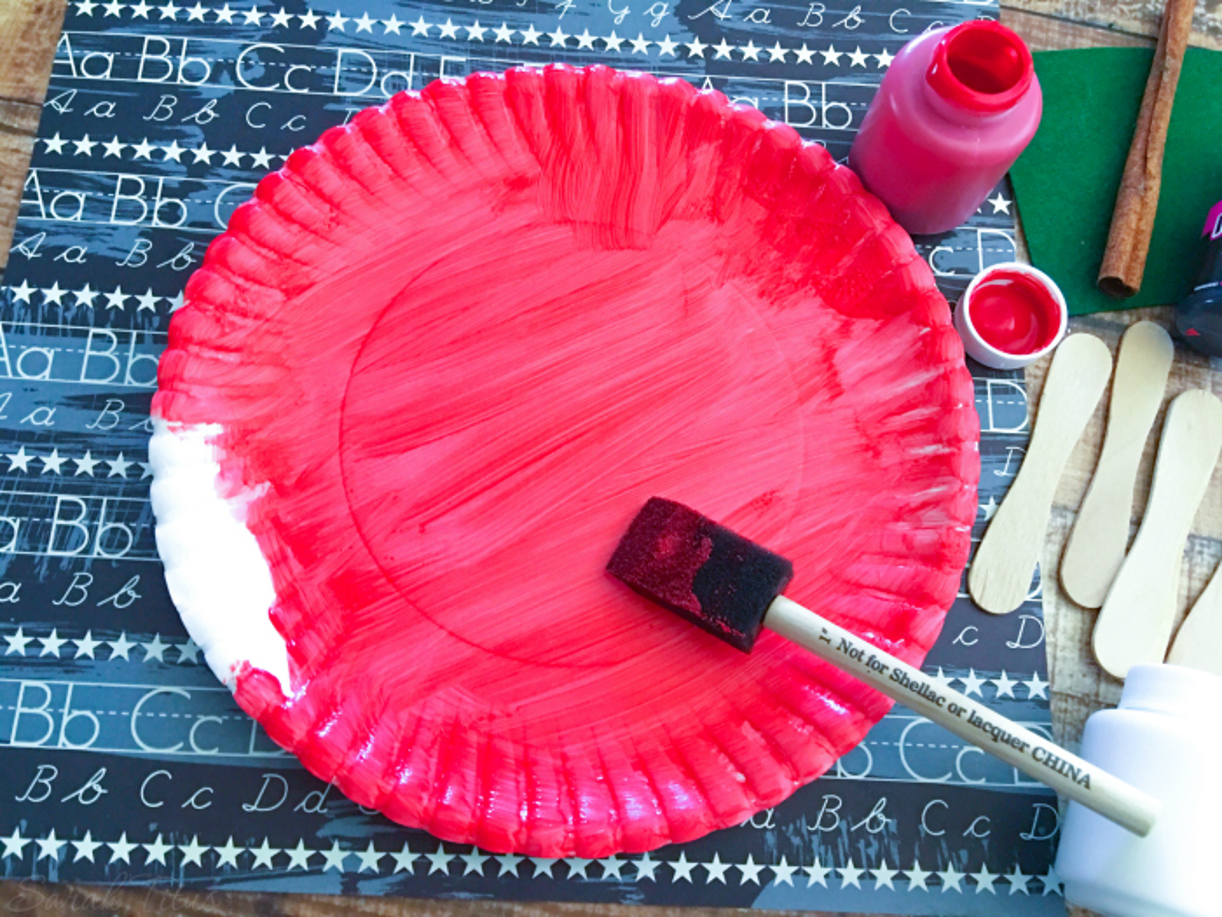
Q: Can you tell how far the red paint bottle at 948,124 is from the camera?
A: Roughly 35.5cm
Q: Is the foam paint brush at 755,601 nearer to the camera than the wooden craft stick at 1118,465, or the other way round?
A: The foam paint brush
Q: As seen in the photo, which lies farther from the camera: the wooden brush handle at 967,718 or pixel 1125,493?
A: Pixel 1125,493
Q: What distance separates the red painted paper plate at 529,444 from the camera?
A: Roughly 36.0cm
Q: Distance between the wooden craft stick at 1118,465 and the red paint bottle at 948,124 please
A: Roughly 11.3cm
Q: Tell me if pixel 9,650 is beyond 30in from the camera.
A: No
